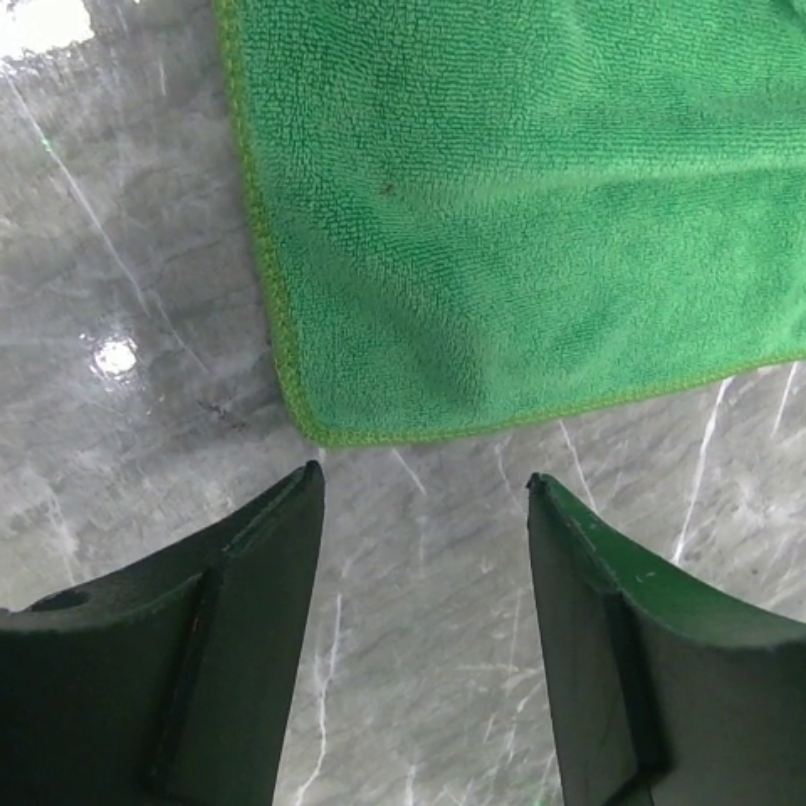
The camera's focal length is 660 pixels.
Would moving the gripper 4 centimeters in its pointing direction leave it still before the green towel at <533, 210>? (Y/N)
Y.

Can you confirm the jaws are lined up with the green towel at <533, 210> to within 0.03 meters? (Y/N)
N.

